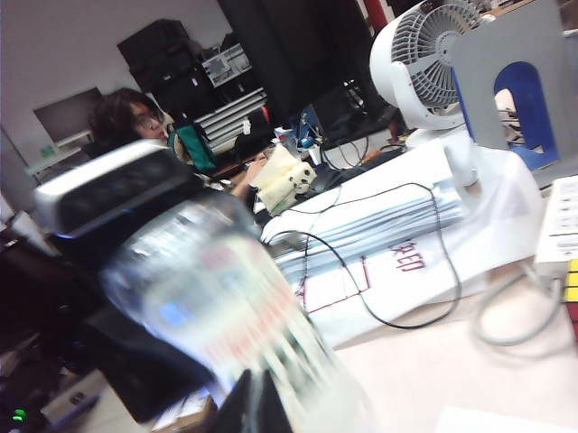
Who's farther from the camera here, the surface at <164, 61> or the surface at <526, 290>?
the surface at <164, 61>
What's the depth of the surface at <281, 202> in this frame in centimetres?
90 centimetres
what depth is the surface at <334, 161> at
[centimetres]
109 centimetres
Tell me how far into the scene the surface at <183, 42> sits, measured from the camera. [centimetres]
292 centimetres
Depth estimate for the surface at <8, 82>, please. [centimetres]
292 centimetres
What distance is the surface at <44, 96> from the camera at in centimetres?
297 centimetres
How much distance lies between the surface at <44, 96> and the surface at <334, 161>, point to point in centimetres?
276 centimetres
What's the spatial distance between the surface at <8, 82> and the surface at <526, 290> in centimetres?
352 centimetres
